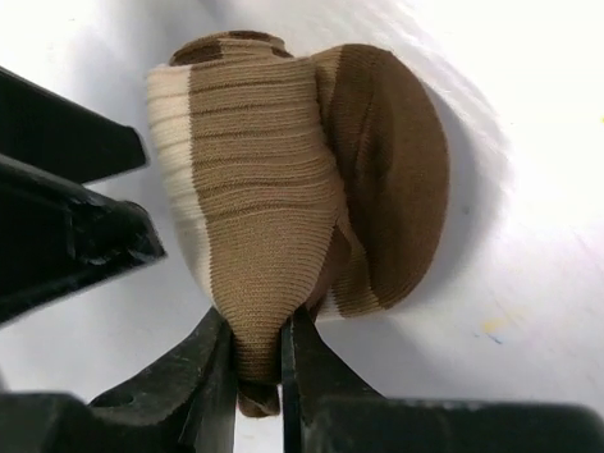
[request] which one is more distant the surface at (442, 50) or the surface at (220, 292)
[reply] Out of the surface at (442, 50) and the surface at (220, 292), the one further from the camera is the surface at (442, 50).
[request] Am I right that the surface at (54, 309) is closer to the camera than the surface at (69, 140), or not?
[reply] No
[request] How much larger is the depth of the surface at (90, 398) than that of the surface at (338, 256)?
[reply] The distance from the camera to the surface at (90, 398) exceeds that to the surface at (338, 256) by 113mm.
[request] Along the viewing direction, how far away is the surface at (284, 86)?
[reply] Measured from the camera, the surface at (284, 86) is 121mm away.
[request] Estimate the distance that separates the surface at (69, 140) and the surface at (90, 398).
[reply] The straight-line distance between the surface at (69, 140) and the surface at (90, 398) is 144mm.
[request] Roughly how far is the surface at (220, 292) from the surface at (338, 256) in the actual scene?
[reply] From the surface at (220, 292) to the surface at (338, 256) it is 33mm.
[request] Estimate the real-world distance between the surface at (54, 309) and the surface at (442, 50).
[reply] Straight-line distance, the surface at (54, 309) to the surface at (442, 50): 221mm.
